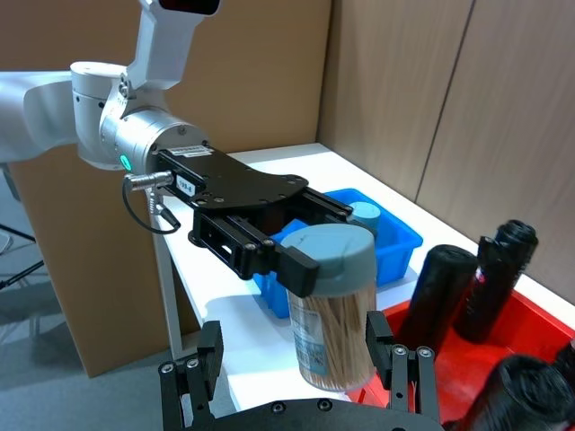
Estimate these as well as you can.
### If I'm looking through this camera, how far away is point (359, 247) in mm?
about 167 millimeters

### Which lies at a shorter distance from the camera: point (531, 175) or point (264, 286)?
point (264, 286)

### Point (222, 405) is how far from point (264, 286) in mm?
about 711 millimeters

### Checking: how far is point (26, 282) from point (359, 247) in mm?
about 1540 millimeters

### For this photo, is point (222, 405) or point (26, 282) closer to the camera?
point (222, 405)

### Tell me which of point (126, 253) and point (556, 42) sits nearer to the lens.
point (556, 42)

